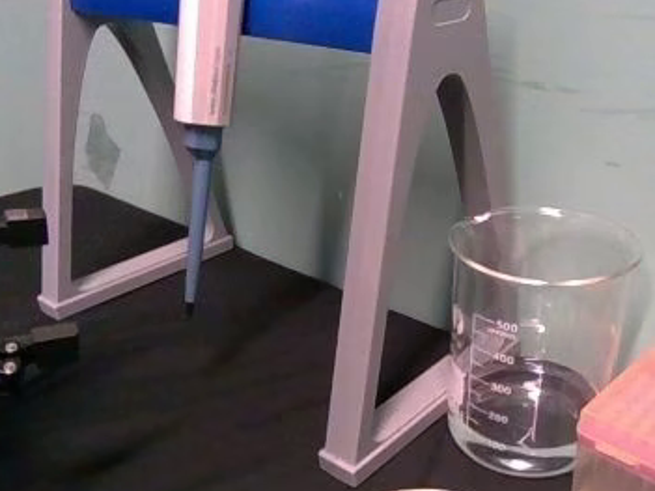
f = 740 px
The photo places pixel (x=325, y=490) at a depth of 367 mm.
The camera is separated from pixel (x=71, y=307) by 547 mm.
From the viewpoint of this photo, pixel (x=614, y=66) is 367 mm away.
Of pixel (x=66, y=348) and pixel (x=230, y=155), the one sitting further away is pixel (x=230, y=155).
The depth of pixel (x=366, y=488) is 367 mm.
